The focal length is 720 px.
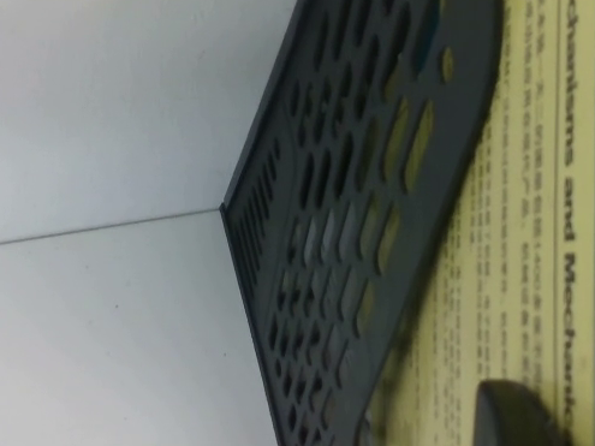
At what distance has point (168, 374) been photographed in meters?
0.36

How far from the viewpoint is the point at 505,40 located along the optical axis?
0.367ft

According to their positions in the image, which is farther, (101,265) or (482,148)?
(101,265)

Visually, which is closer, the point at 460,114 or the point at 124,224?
the point at 460,114

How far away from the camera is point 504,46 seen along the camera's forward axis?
0.368 ft

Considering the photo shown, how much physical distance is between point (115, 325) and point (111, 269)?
0.03 meters

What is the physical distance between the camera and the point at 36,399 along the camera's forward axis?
339 millimetres

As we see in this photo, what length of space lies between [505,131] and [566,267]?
1.02 inches

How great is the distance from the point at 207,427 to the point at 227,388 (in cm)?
2.1

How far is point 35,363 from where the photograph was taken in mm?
345

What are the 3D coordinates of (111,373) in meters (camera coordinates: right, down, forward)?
(-0.090, 0.073, 0.354)

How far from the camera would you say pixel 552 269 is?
3.90 inches

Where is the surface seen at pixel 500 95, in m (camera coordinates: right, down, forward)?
(0.032, -0.020, 0.114)

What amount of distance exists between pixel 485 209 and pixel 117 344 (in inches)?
10.86

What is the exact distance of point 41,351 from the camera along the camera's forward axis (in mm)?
348

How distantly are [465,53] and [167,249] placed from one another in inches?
11.27

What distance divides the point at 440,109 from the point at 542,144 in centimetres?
3.2

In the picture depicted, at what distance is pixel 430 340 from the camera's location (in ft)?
0.47

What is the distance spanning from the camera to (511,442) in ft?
0.28

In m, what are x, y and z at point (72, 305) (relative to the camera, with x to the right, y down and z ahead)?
(-0.111, 0.041, 0.360)
